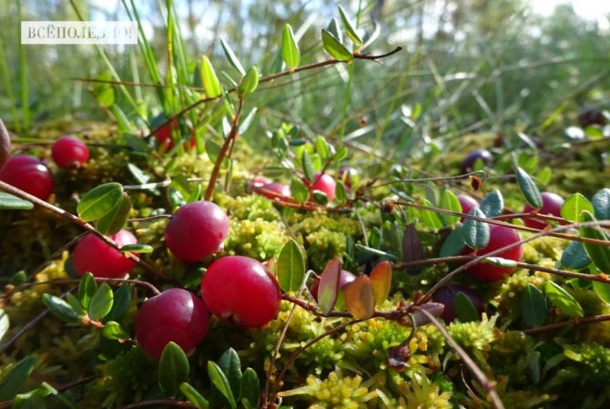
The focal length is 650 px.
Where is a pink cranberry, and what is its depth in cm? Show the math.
Location: (171, 322)
Edge pixels: (136, 334), (207, 309)
Size in pixels = sqrt((207 - 136)**2 + (334 - 309)**2) = 75 px
True size ~ 1.2 cm
Depth = focal length * true size / size in pixels = 650 * 1.2 / 75 = 10.4 cm
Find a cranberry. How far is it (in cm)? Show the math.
Location: (240, 291)
Edge pixels: (205, 273), (277, 311)
Size in pixels = sqrt((277 - 205)**2 + (311 - 273)**2) = 81 px
True size ~ 1.3 cm
Depth = focal length * true size / size in pixels = 650 * 1.3 / 81 = 10.4 cm
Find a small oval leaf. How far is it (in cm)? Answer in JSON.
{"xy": [172, 369], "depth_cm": 10.1}
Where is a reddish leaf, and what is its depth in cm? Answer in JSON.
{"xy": [329, 285], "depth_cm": 10.3}
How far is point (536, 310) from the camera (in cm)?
11.7
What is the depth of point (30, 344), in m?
0.13
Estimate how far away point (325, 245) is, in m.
0.14
